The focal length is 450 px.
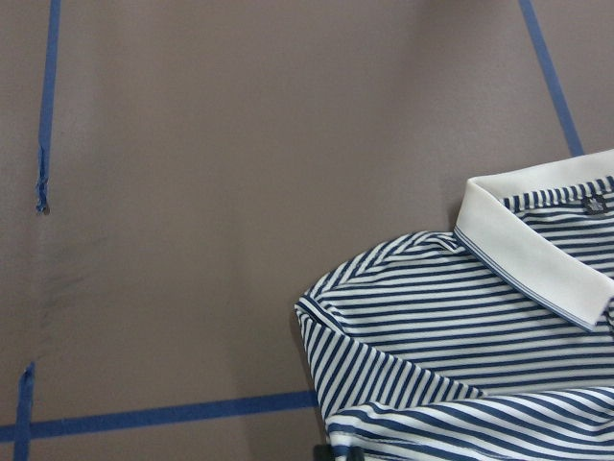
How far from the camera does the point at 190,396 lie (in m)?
0.285

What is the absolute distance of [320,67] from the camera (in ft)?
1.180

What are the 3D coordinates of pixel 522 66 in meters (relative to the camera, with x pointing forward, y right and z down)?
(0.354, 0.171, -0.132)

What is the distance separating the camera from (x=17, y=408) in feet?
0.941

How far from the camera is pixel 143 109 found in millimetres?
352

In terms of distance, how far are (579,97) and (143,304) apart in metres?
0.360

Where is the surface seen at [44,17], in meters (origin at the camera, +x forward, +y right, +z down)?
(0.384, -0.228, -0.186)

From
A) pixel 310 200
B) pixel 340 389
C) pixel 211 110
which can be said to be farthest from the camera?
pixel 211 110

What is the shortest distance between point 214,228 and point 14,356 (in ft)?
0.515

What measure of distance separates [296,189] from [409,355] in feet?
0.454

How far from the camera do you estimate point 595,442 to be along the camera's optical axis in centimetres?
25.4

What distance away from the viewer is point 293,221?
319 millimetres

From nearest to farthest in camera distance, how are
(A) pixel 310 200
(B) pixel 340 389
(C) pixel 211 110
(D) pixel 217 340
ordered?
(B) pixel 340 389 → (D) pixel 217 340 → (A) pixel 310 200 → (C) pixel 211 110

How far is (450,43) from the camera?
36.3 centimetres

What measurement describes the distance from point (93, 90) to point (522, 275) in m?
0.350

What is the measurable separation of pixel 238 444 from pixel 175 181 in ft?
0.614

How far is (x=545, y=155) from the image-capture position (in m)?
0.330

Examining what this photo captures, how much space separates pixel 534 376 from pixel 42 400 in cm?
31.4

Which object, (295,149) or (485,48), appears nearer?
(295,149)

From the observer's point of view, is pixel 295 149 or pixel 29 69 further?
pixel 29 69

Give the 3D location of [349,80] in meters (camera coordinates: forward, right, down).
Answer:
(0.355, 0.034, -0.121)

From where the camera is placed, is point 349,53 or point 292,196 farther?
point 349,53

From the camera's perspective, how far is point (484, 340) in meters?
0.286
